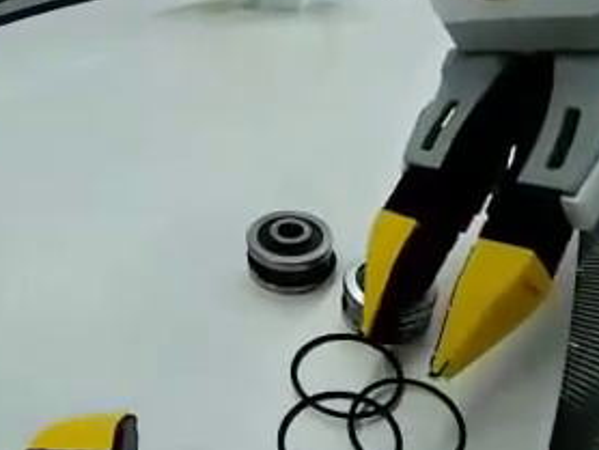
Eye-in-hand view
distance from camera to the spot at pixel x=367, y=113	15.7 inches
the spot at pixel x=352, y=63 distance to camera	20.9 inches
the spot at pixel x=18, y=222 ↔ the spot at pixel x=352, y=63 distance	16.5 inches
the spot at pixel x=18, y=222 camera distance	9.9 inches
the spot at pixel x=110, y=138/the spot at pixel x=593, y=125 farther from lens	the spot at pixel x=110, y=138
